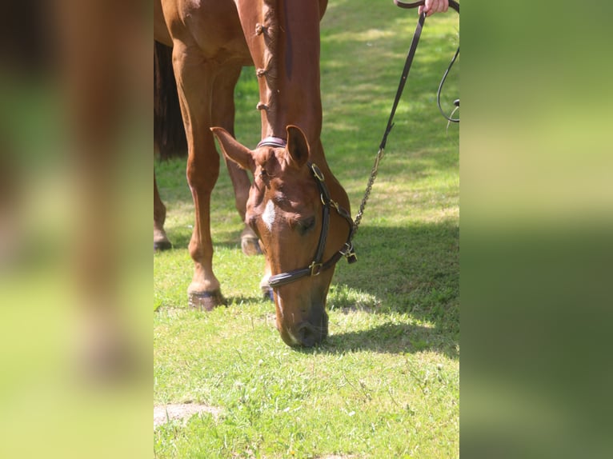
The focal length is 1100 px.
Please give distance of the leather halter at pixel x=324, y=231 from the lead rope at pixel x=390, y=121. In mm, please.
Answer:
Best guess: 467mm.
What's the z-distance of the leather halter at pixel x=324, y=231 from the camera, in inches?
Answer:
128in.
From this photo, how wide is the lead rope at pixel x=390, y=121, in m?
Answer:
Approximately 0.02m.
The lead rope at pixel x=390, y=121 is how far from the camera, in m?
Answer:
That's 3.47m.
